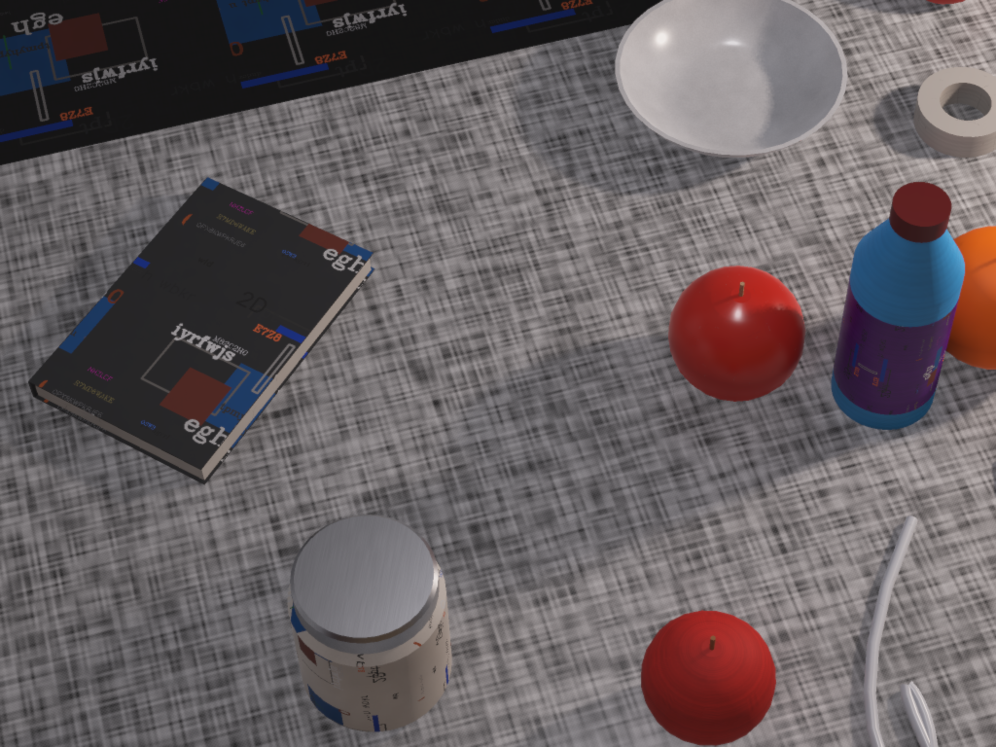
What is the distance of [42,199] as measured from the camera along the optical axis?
1.311 metres

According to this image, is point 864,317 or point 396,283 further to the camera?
point 396,283

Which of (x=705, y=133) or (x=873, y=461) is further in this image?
(x=705, y=133)

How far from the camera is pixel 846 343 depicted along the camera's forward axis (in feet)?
3.817

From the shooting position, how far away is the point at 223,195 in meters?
1.289

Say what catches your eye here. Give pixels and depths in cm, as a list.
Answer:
- bowl (730, 74): 135.4 cm

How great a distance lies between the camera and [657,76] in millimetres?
1349

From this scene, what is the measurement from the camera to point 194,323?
1.232 metres

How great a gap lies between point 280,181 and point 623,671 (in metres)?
0.396

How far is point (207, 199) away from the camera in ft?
4.222

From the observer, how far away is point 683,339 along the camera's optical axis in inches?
46.24

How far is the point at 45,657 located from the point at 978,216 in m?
0.607

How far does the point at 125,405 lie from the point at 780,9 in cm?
48.9

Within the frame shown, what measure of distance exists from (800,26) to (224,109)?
51.32 inches

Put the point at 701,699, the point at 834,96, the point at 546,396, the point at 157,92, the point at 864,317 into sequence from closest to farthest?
the point at 701,699 < the point at 864,317 < the point at 546,396 < the point at 834,96 < the point at 157,92

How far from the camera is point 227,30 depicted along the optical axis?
2.619m

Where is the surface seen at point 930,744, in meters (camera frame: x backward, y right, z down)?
(-1.077, 0.219, 0.188)

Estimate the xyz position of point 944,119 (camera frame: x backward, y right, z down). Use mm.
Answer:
(-1308, 275, -156)
